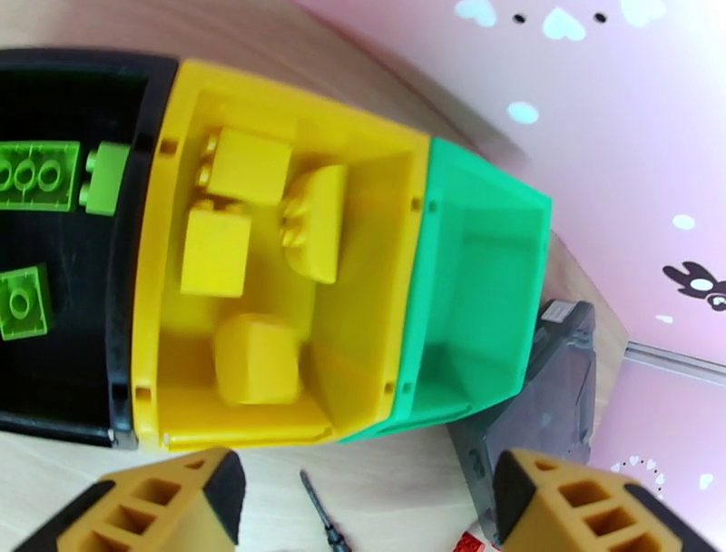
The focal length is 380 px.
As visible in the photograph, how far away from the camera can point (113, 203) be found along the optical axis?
0.458 feet

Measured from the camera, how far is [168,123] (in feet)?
0.362

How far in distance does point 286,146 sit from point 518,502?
17.9 cm

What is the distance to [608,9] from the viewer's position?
0.370 ft

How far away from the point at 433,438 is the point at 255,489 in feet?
0.548

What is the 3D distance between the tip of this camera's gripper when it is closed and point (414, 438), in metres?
0.239

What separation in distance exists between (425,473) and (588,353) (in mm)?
217

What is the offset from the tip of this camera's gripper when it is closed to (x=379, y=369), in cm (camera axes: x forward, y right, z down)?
(9.0, 0.4, -0.7)

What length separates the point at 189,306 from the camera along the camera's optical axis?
19.4 centimetres

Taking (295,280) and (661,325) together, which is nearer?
(295,280)

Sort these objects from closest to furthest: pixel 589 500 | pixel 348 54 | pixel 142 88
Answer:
pixel 589 500 → pixel 142 88 → pixel 348 54

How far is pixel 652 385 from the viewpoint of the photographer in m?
0.612

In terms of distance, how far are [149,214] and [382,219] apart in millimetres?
111

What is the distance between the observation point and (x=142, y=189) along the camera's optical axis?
0.362ft

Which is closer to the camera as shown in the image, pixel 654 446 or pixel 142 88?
pixel 142 88

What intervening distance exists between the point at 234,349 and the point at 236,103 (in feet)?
0.381

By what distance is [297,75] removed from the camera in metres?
0.209

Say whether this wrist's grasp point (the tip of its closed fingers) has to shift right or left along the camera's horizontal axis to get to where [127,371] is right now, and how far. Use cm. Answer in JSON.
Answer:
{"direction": "left", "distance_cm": 8.8}

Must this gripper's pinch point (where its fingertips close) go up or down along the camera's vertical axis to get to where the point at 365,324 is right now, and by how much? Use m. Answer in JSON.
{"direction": "up", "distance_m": 0.028}

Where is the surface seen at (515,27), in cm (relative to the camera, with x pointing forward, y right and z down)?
(16.0, 8.2, -14.1)

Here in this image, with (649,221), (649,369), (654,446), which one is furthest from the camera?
(649,369)

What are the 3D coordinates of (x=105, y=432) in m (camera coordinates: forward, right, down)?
(0.136, -0.123, 0.070)

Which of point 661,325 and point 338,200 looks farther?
point 661,325

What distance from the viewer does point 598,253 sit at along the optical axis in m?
0.380

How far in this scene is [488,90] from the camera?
8.82 inches

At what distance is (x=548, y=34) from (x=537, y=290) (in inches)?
6.64

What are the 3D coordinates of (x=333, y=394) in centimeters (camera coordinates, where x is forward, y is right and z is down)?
(21.1, -1.8, 6.3)
